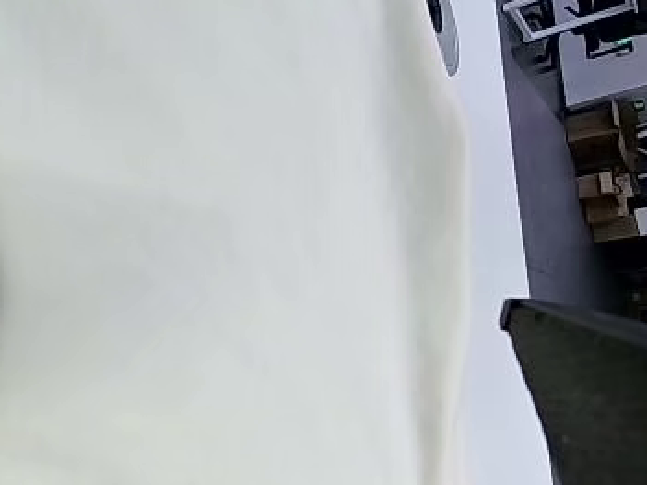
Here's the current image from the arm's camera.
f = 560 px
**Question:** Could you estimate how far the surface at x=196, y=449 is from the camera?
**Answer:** 0.120m

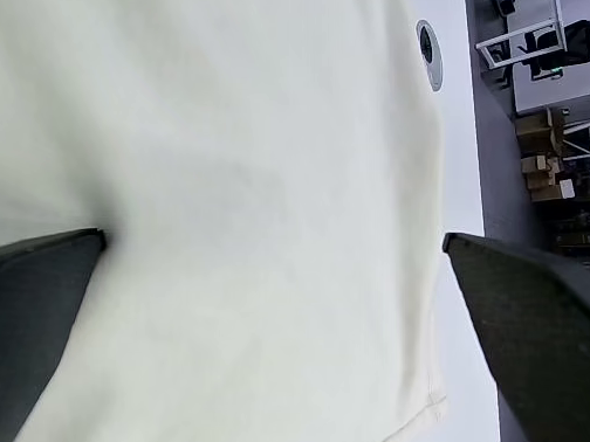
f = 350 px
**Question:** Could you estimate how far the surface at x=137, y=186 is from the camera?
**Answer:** 0.097m

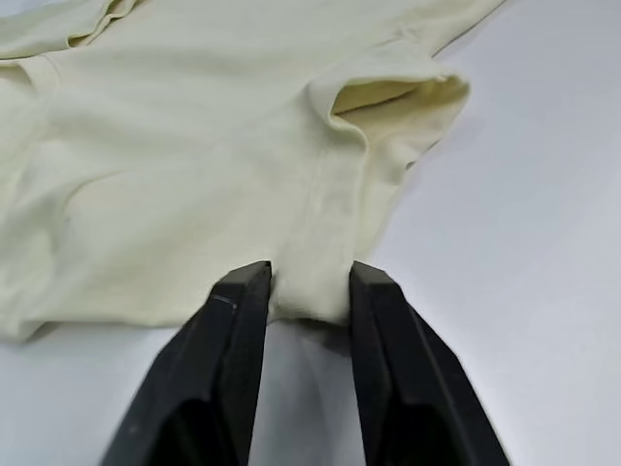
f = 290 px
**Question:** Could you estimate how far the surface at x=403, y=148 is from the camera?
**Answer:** 0.123m

